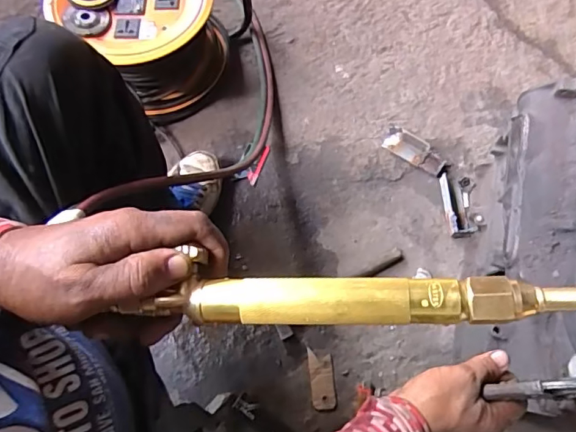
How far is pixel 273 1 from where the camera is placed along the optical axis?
111.9 cm

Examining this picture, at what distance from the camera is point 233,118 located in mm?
1006

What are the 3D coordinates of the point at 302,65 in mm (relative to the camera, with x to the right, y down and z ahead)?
(32, -328, 1050)

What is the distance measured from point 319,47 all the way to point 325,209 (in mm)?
387

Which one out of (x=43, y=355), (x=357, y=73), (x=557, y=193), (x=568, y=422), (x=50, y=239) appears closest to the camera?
(x=50, y=239)

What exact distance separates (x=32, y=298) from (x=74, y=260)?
3.1 centimetres

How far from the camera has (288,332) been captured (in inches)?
33.05

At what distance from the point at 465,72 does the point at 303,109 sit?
36.0 cm

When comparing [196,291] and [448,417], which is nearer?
[196,291]

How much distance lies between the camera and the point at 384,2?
1106mm

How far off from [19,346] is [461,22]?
107.4 cm

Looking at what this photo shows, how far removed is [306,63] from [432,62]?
27.4cm

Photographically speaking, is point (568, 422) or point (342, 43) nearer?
point (568, 422)

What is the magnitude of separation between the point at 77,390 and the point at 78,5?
776 millimetres

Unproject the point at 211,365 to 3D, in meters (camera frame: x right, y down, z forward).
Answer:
(-0.129, 0.255, 0.841)

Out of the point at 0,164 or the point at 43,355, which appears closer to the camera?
the point at 43,355

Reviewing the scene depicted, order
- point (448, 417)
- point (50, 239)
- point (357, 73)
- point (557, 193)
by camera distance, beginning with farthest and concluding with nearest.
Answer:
point (357, 73) > point (557, 193) > point (448, 417) > point (50, 239)

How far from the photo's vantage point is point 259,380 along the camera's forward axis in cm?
82.9

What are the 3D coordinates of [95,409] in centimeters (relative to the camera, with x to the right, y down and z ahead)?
(-13.1, 13.2, 34.1)

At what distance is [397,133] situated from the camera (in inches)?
37.60

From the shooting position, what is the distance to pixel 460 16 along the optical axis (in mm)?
1077

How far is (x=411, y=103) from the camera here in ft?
3.269

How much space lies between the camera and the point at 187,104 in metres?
1.004
